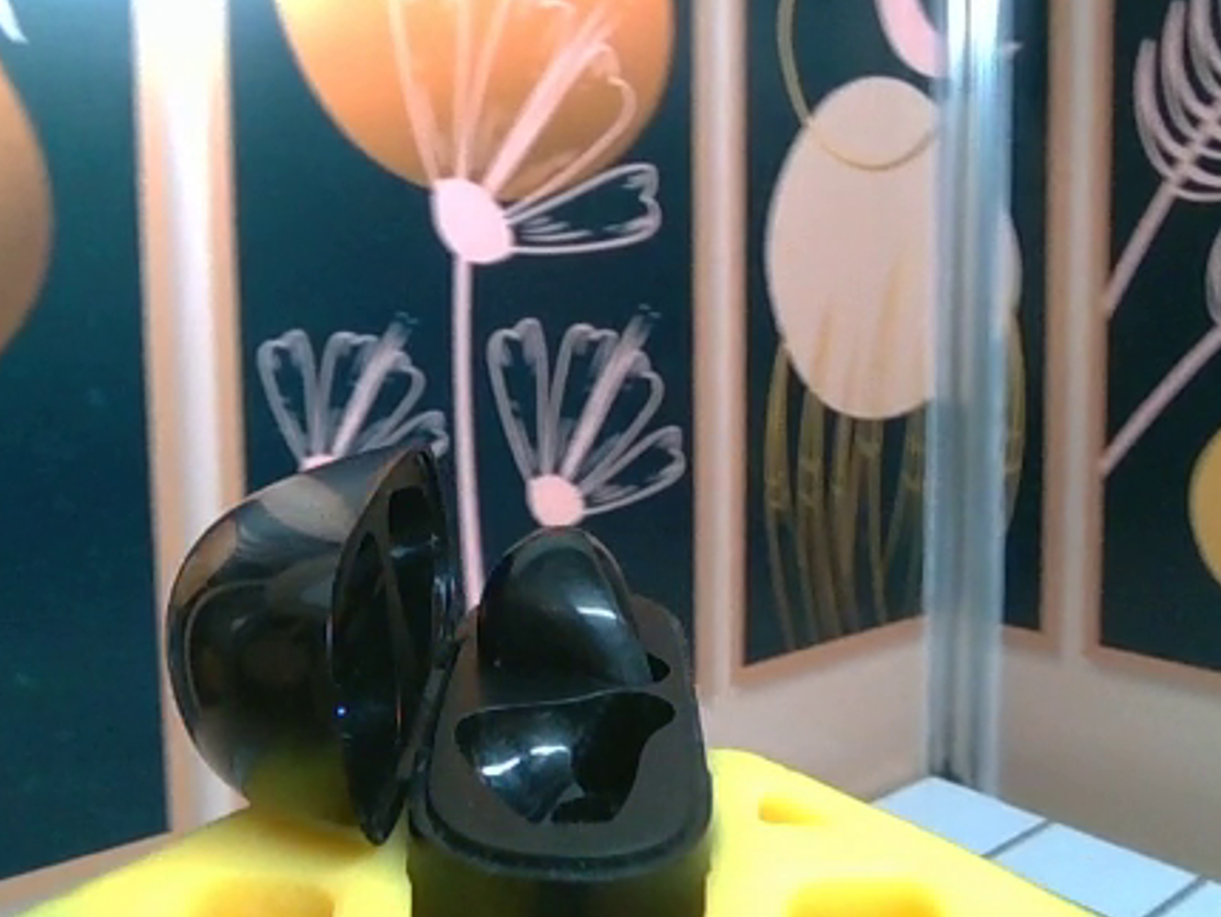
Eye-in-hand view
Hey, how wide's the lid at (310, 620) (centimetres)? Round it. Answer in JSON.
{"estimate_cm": 2}
